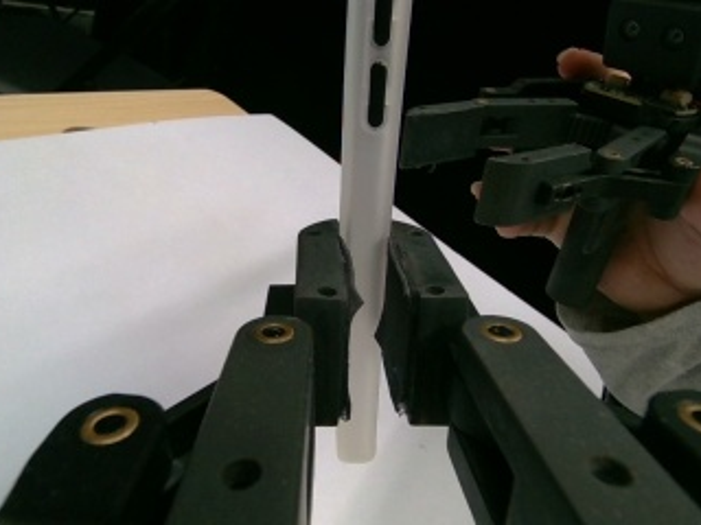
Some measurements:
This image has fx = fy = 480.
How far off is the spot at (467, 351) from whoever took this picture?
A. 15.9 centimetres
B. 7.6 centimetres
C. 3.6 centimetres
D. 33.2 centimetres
B
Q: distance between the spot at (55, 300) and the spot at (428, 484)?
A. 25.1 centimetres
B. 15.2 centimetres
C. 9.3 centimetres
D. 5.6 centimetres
A
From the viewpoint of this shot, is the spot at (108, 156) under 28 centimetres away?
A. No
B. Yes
A
